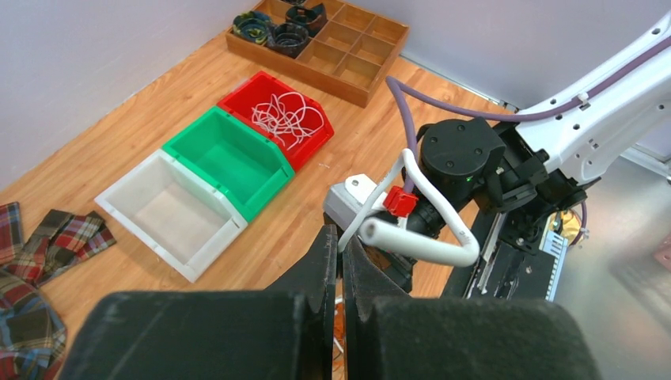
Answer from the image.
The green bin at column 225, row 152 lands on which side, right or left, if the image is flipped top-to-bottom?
left
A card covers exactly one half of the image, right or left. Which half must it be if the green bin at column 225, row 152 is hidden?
left
